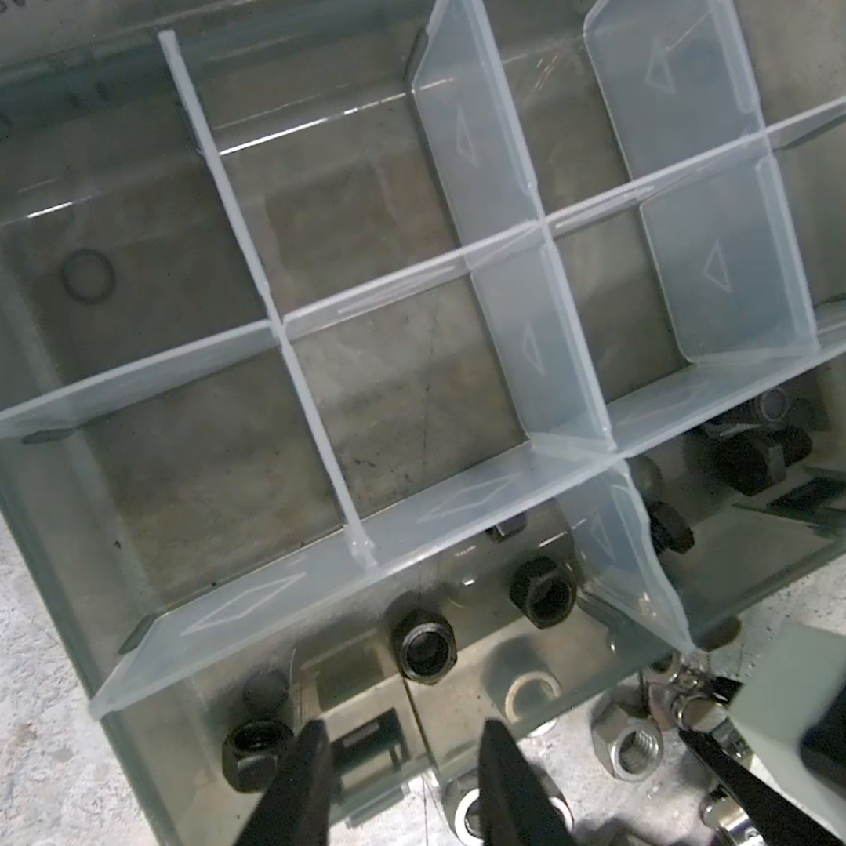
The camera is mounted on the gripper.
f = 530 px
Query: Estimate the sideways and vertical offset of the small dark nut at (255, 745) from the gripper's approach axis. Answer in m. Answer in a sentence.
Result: Move the gripper 0.047 m to the left and 0.071 m down.
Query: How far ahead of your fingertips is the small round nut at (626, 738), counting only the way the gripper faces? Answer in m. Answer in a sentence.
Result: Moving straight along its axis, the tool tip reaches the level of the small round nut at (626, 738) after 0.078 m.
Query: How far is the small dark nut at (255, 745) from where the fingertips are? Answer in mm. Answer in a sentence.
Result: Measured from the fingertips, the small dark nut at (255, 745) is 100 mm away.
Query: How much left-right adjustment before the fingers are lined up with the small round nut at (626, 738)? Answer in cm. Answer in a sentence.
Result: The lateral move that lines the hand up with the small round nut at (626, 738) is 9.2 cm to the right.
